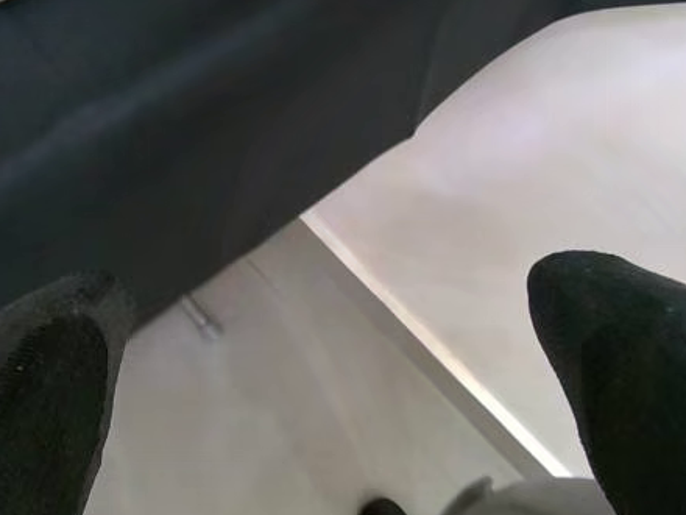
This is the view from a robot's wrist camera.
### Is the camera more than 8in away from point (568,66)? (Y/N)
Y

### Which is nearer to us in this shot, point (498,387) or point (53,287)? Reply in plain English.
Comparing point (498,387) with point (53,287), the nearer to the camera is point (53,287).

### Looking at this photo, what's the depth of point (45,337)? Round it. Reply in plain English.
Point (45,337) sits 3in from the camera.

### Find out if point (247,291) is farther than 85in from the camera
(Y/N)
N

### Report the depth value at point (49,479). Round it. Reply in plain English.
In camera coordinates, point (49,479) has a depth of 3in.

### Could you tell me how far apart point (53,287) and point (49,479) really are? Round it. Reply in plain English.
The 3D distance between point (53,287) and point (49,479) comes to 1in.

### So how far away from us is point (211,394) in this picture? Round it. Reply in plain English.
The depth of point (211,394) is 34in.

